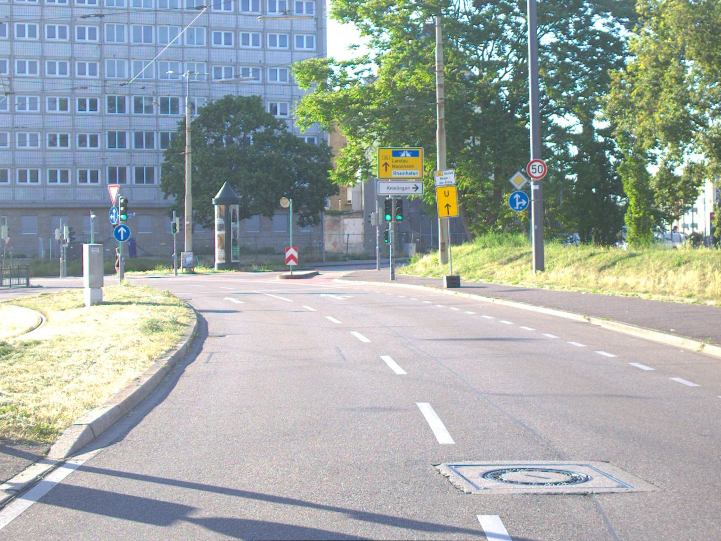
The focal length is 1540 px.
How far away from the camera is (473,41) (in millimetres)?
75141

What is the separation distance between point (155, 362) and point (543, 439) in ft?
26.9

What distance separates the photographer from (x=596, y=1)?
77.2 meters

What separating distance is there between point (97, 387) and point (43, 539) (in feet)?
24.0

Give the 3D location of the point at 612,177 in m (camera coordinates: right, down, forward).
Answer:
(11.94, -4.38, 73.41)

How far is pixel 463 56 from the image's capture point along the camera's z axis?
7508 centimetres

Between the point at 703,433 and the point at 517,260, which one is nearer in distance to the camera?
the point at 703,433

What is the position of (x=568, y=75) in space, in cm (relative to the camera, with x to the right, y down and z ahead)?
(1037, -966, 7704)

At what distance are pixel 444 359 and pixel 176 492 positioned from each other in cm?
1065

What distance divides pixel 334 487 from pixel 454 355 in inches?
440

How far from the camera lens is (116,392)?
1496 centimetres

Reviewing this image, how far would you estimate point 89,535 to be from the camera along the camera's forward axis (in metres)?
8.20

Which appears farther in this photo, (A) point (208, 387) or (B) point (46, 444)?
(A) point (208, 387)

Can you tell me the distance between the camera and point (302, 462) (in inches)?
428

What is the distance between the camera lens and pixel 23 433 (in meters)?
11.6

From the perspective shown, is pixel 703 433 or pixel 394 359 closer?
pixel 703 433

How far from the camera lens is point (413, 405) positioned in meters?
14.6

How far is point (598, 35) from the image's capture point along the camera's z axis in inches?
3051

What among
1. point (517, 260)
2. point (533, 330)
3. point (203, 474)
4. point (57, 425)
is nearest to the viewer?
point (203, 474)

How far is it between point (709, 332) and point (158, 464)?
14.4 meters

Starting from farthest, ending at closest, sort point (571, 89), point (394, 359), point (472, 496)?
point (571, 89) → point (394, 359) → point (472, 496)

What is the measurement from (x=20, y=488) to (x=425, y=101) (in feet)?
218

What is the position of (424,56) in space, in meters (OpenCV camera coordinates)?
(3.13, -10.36, 75.23)
